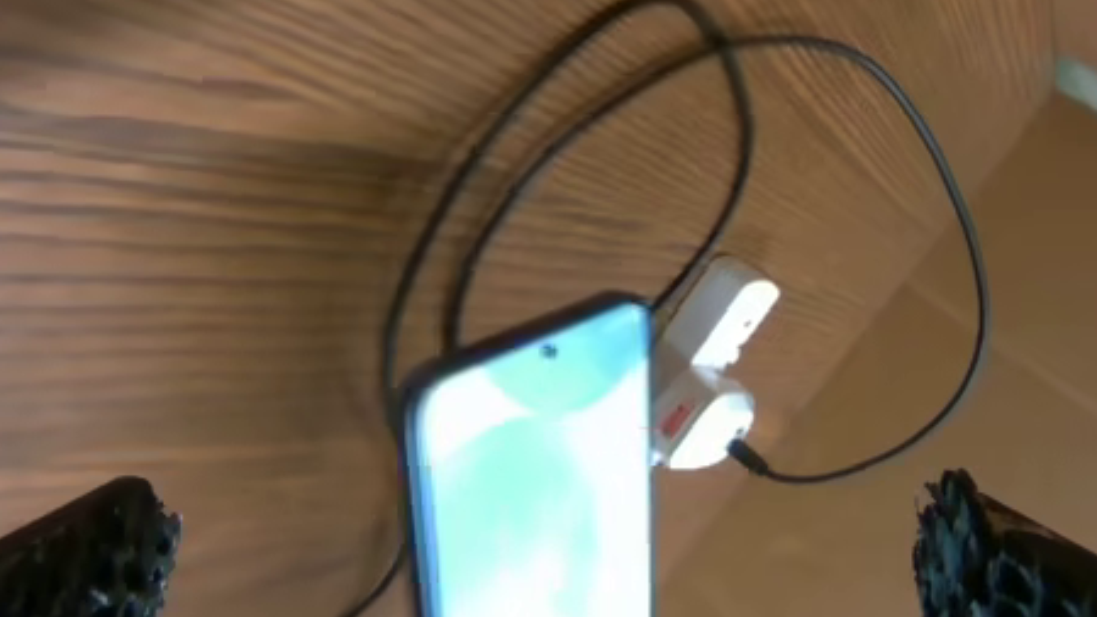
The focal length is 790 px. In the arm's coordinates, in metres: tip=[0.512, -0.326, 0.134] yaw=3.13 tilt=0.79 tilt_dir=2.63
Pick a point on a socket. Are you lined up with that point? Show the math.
Socket: at (705, 369)
Going straight down, the gripper lands at: (126, 50)
Offset right in the image ≈ 0.201 m
Offset up in the image ≈ -0.265 m
Image right, in the arm's axes = (cos(yaw), sin(yaw)) = (cos(3.13), sin(3.13)) = (-1.000, 0.012)
Image up, in the arm's axes = (-sin(yaw), cos(yaw)) = (-0.012, -1.000)
Move = offset right * image right + offset up * image up = 0.201 * (-1.000, 0.012) + (-0.265) * (-0.012, -1.000) = (-0.198, 0.267) m
Goal = tip + move = (0.512, -0.326) + (-0.198, 0.267) = (0.314, -0.059) m
Distance to move = sqrt((-0.198)^2 + 0.267^2) = 0.332 m
Lined up (within 0.02 m)? 0.332 >= 0.02, so no
